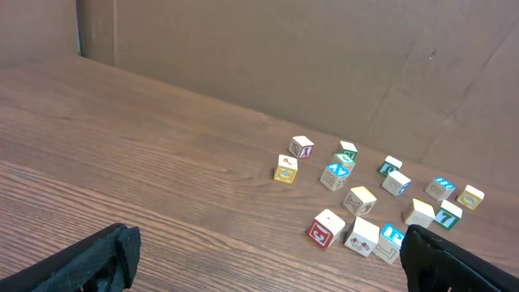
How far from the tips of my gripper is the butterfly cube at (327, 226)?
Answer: 0.234 meters from the fingertips.
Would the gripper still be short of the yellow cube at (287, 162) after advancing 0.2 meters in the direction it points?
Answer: yes
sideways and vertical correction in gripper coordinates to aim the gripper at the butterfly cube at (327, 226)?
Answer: Go 0.079 meters to the right and 0.147 meters down.
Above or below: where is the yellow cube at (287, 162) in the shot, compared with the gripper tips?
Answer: In the shot, the yellow cube at (287, 162) is above the gripper tips.
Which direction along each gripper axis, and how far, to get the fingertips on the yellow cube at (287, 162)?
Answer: In the gripper's frame, the offset from the fingertips to the yellow cube at (287, 162) is 0.042 meters to the right, 0.130 meters down and 0.287 meters forward.
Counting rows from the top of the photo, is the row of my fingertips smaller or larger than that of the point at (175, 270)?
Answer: The row number is smaller for the fingertips.
